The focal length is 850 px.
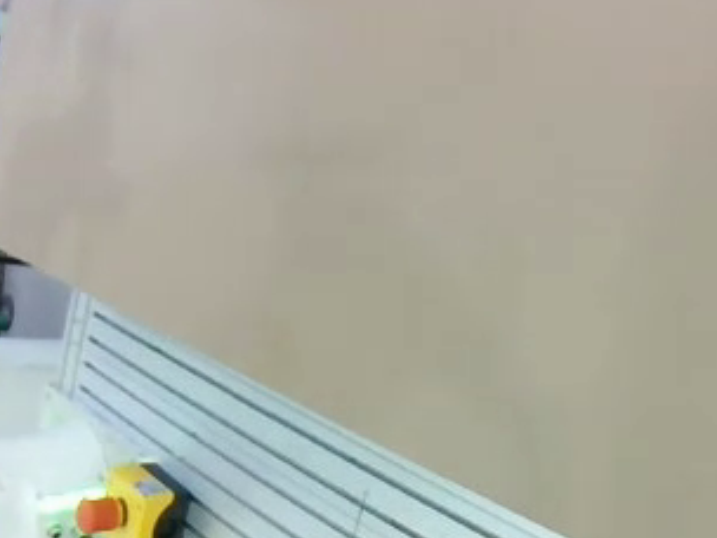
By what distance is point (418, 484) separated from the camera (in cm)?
64.3

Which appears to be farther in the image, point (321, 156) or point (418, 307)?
point (321, 156)

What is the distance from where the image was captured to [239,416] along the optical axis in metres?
0.794

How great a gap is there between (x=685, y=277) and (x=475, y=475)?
156 millimetres

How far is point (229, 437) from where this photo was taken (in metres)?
0.802

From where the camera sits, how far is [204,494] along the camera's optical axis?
2.697 ft

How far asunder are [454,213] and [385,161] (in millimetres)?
63

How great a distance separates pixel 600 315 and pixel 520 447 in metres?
0.082

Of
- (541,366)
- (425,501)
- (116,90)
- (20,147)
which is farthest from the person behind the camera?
(20,147)

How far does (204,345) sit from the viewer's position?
615mm

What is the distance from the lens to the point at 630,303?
1.302 feet

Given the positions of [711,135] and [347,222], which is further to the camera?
[347,222]

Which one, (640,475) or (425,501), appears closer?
(640,475)

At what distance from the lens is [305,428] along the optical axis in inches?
28.83

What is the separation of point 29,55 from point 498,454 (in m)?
0.707

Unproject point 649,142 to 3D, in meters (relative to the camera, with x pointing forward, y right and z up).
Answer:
(0.399, 0.139, 0.064)

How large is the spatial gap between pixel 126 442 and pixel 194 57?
46.2 centimetres

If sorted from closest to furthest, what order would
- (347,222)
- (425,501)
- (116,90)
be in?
1. (347,222)
2. (425,501)
3. (116,90)

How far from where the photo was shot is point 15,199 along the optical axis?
0.859 metres

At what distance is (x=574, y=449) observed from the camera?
40.9 cm

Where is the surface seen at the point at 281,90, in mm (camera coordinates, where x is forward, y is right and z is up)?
(584, -54, 123)

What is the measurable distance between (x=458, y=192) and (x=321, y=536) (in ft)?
1.209

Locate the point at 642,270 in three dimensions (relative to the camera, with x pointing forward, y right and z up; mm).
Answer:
(394, 135, 2)
